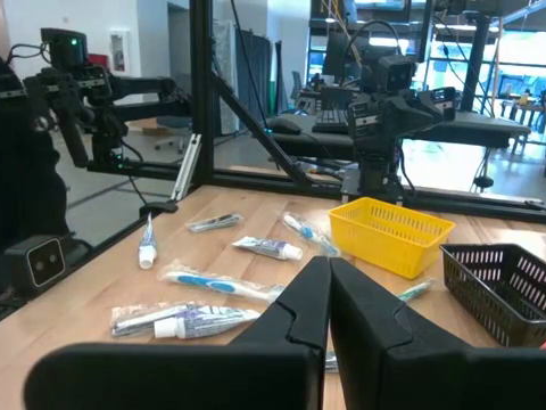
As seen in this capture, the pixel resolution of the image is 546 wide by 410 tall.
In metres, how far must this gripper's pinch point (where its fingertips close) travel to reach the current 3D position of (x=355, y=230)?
0.40

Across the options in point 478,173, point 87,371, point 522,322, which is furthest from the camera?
point 478,173

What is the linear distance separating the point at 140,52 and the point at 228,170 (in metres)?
3.90

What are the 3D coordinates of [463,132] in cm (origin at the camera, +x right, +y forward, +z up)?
(55.9, 104.0, 21.2)

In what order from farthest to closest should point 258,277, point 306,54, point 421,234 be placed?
point 306,54 > point 421,234 > point 258,277

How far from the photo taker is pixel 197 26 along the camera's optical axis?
0.71 metres

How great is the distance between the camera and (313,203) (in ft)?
2.40

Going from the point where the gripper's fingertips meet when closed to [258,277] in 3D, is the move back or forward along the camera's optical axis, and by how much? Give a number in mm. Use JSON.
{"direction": "forward", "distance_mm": 354}

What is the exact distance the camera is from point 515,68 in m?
3.93

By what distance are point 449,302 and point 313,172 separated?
564 mm

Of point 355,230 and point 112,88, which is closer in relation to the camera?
point 355,230

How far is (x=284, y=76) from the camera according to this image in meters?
4.18

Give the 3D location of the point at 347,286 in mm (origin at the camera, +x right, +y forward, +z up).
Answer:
(17, 83, -19)

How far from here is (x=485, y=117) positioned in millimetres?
1132

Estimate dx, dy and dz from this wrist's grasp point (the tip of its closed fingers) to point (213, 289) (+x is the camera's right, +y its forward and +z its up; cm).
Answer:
(-8.6, 32.3, -7.8)

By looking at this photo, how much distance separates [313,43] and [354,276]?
4.26m

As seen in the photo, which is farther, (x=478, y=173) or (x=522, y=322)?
(x=478, y=173)

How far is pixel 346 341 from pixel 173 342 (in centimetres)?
30.4

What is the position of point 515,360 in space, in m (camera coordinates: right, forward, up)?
(0.023, 0.033, -0.015)

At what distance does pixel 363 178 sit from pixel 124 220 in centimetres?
45.1

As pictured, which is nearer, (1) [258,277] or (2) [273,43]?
(1) [258,277]

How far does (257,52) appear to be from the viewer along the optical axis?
4.00 metres

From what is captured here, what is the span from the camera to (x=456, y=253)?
1.416 feet

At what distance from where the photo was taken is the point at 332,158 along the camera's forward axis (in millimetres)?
1073

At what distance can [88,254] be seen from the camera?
0.49 metres

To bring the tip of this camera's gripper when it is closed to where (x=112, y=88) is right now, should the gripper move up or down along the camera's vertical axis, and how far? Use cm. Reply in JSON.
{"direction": "up", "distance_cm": 25.9}

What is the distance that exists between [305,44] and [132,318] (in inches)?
161.23
